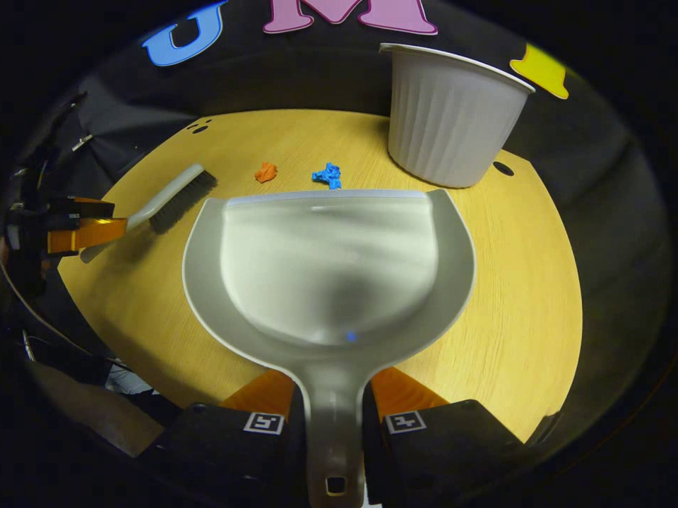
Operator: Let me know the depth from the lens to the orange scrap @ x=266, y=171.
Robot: 9.7in.
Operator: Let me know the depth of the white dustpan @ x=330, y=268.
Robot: 6.7in.
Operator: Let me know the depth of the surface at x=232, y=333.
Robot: 4.8in.
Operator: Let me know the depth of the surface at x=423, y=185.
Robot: 9.5in.
